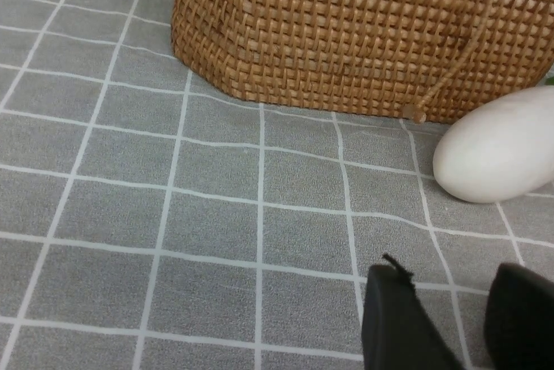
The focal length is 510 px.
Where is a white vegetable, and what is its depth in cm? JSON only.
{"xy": [526, 137], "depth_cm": 28.0}
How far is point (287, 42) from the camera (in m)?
0.299
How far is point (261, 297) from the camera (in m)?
0.232
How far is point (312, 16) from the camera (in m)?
0.289
